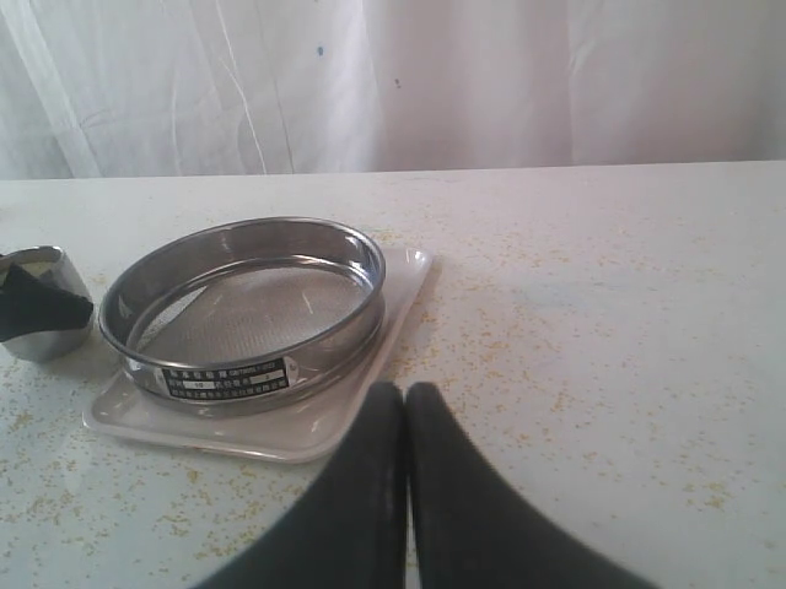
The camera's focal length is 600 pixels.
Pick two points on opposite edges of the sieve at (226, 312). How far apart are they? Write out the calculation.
Physical span ≈ 20.1 cm
Opposite edges: (100, 312), (383, 312)
Span in pixels = 383 − 100 = 283 px
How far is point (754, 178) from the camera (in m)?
0.60
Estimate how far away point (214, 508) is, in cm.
33.9
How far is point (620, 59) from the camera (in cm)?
64.2
